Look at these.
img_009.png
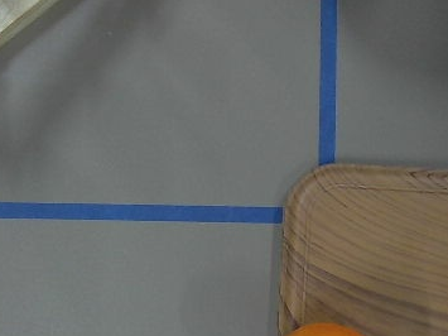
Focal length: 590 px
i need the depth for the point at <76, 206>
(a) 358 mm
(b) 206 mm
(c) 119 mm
(a) 358 mm

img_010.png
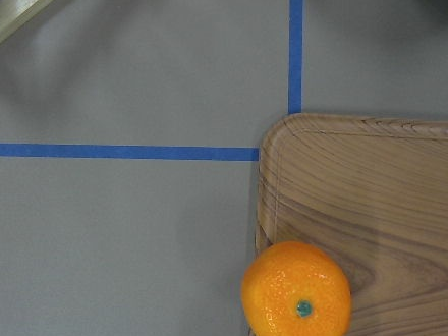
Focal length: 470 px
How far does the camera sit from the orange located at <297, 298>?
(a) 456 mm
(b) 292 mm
(b) 292 mm

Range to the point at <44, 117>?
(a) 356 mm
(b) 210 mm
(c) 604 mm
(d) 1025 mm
(a) 356 mm

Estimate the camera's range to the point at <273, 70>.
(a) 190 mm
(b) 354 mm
(b) 354 mm

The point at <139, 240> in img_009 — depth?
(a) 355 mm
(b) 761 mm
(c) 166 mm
(a) 355 mm

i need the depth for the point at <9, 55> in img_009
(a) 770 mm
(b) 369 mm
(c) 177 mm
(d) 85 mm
(b) 369 mm

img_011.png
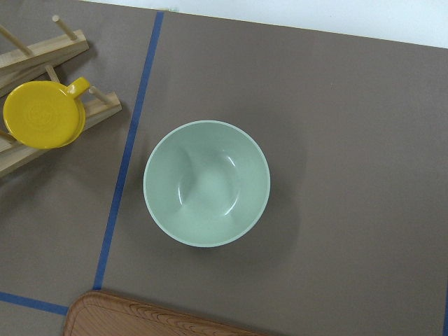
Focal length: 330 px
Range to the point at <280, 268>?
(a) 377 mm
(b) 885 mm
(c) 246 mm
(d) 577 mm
(a) 377 mm

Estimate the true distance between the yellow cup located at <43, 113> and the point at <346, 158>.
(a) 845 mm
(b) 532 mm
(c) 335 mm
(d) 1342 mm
(c) 335 mm

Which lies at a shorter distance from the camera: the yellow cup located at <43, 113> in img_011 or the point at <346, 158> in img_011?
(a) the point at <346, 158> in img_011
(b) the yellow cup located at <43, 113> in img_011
(b) the yellow cup located at <43, 113> in img_011

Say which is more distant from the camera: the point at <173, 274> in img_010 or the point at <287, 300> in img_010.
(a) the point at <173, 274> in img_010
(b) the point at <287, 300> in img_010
(a) the point at <173, 274> in img_010

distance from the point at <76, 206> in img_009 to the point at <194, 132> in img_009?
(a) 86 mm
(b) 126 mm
(a) 86 mm

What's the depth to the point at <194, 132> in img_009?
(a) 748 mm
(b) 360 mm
(b) 360 mm

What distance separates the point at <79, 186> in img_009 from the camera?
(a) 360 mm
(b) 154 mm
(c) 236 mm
(a) 360 mm

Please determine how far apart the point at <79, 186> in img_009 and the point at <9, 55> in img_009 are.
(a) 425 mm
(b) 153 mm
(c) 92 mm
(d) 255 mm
(c) 92 mm

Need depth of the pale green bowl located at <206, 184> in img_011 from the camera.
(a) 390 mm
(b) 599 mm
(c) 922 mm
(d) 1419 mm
(a) 390 mm

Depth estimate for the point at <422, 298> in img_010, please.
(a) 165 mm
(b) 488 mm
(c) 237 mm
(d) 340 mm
(d) 340 mm

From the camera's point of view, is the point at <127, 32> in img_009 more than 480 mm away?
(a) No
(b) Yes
(a) No

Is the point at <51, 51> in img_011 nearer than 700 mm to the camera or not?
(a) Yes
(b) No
(a) Yes

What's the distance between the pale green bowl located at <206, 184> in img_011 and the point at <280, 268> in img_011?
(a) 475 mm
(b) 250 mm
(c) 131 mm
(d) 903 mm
(c) 131 mm

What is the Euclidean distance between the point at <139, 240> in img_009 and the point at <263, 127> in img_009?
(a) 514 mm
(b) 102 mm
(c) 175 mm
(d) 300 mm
(b) 102 mm

